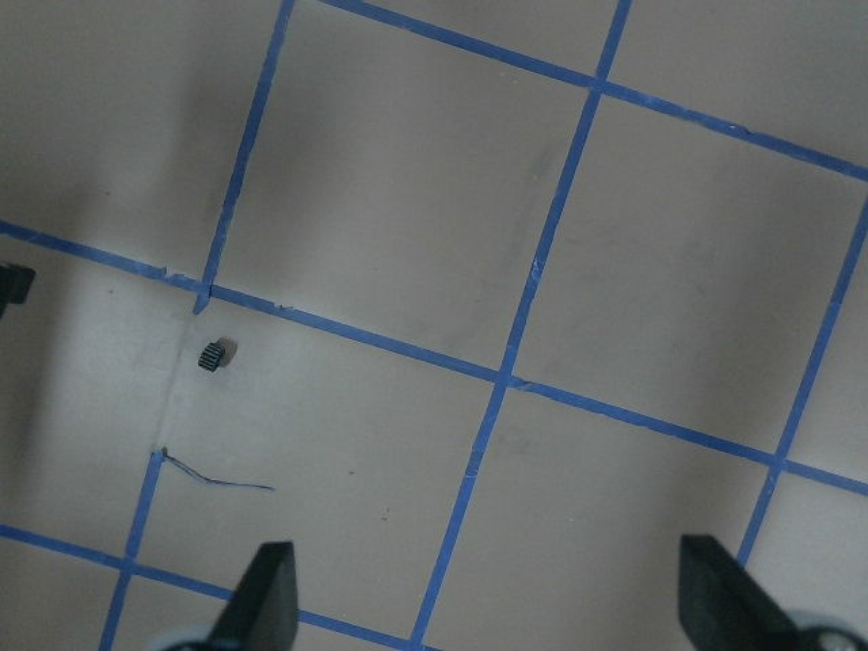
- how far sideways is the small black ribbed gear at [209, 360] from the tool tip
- I'd say 192 millimeters to the left.
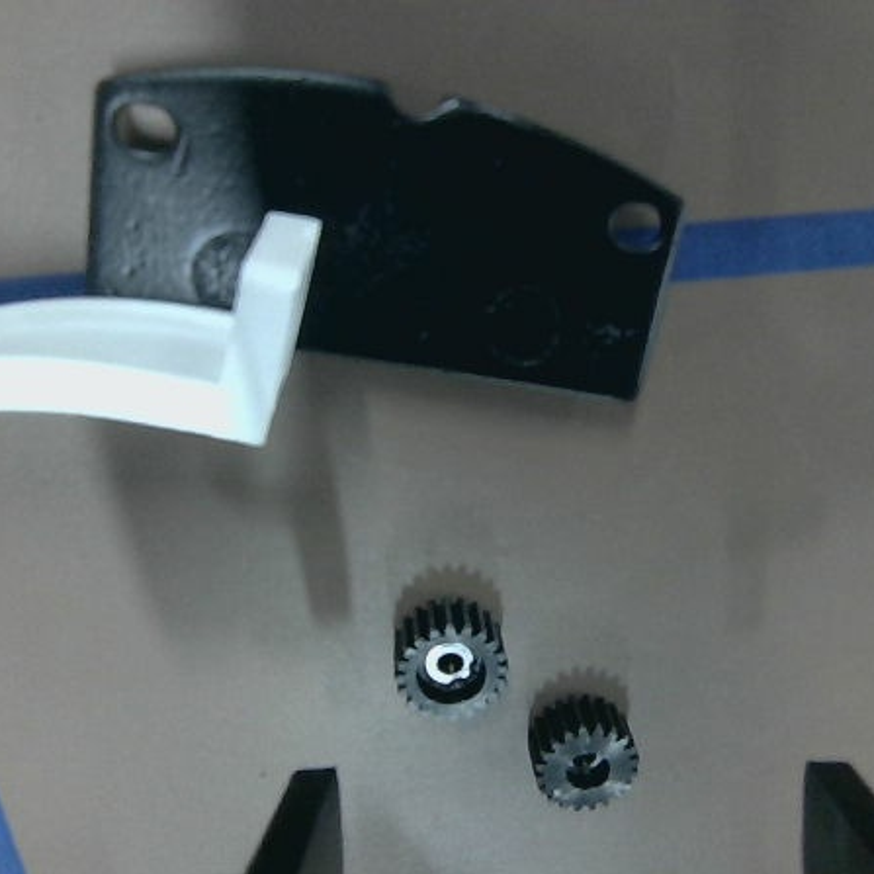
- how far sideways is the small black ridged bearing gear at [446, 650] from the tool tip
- I'd say 23 millimeters to the left.
